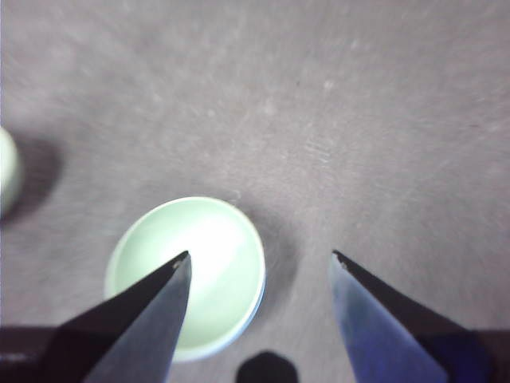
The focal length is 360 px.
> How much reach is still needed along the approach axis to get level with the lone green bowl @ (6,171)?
9.5 inches
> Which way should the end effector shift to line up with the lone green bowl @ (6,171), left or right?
left
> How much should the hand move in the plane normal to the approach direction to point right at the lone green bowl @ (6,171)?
left by 10.4 inches / down by 1.7 inches
